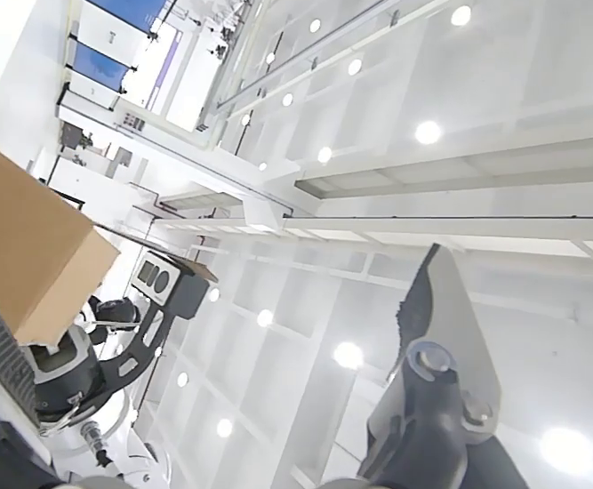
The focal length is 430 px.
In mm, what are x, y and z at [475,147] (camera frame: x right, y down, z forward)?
(1933, -1064, 4956)

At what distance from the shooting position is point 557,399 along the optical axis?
14.027 feet

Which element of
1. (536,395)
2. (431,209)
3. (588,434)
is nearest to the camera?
(588,434)

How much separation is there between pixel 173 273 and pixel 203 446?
304.05 inches

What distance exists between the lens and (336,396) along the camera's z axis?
20.517 feet

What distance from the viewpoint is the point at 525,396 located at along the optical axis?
450.1 cm

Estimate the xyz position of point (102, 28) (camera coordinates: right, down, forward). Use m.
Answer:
(-2.381, -2.695, 4.895)

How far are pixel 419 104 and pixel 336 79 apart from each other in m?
1.65

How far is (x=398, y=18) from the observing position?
216.01 inches

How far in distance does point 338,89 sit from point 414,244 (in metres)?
2.59

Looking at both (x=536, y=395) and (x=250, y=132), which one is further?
(x=250, y=132)

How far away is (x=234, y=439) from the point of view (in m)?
6.67

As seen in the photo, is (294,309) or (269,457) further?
(294,309)

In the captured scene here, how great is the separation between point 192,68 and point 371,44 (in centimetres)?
319.9

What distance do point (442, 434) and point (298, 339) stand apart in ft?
22.00

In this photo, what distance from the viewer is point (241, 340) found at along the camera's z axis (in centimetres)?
742.8

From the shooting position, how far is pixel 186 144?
23.567 ft

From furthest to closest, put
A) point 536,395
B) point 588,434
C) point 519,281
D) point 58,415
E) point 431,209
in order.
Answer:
point 431,209 > point 519,281 > point 536,395 > point 588,434 > point 58,415

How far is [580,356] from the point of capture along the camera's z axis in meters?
4.22

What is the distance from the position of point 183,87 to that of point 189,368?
522.9cm

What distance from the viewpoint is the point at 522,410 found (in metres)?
4.49

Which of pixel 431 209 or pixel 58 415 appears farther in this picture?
pixel 431 209

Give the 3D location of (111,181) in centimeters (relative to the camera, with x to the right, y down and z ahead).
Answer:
(-345.0, -118.0, 755.4)
